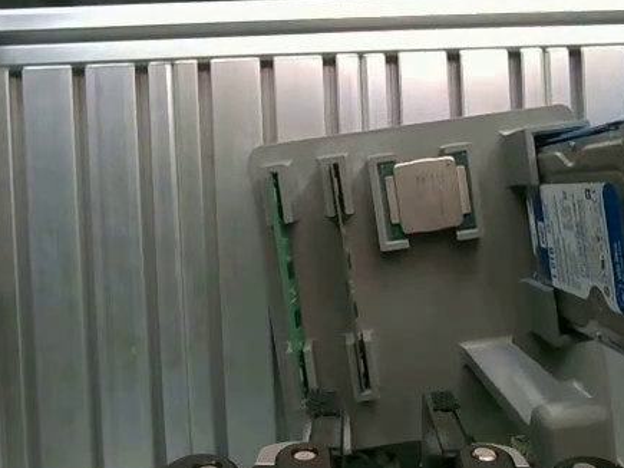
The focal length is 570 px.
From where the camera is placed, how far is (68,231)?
0.369 meters

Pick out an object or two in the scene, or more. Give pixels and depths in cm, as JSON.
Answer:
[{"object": "blue-labelled hard drive", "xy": [608, 254], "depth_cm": 24.6}, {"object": "square silver processor", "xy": [421, 197], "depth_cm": 33.7}, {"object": "holder", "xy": [431, 305], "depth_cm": 35.4}, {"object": "ram", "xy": [290, 284], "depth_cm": 34.2}]

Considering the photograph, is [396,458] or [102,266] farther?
[102,266]

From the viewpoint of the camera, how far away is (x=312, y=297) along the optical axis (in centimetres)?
35.7

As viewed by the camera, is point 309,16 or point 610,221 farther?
point 309,16

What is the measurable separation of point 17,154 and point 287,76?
17.8 centimetres

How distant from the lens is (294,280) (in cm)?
35.2

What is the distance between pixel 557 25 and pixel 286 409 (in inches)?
12.02

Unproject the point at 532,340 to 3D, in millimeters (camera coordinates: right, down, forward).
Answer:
(141, 68, 355)

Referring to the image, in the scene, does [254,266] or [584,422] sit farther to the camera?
[254,266]

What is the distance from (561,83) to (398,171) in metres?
0.125

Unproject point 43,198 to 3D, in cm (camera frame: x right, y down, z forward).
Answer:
(-16.9, -2.3, 36.9)

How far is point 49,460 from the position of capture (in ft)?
1.247

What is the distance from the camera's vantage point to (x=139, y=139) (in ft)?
1.198

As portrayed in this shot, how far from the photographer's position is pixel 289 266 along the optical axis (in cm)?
34.3

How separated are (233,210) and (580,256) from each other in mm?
206

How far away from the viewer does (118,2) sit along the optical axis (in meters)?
1.188

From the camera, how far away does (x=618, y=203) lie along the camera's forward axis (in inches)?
8.99
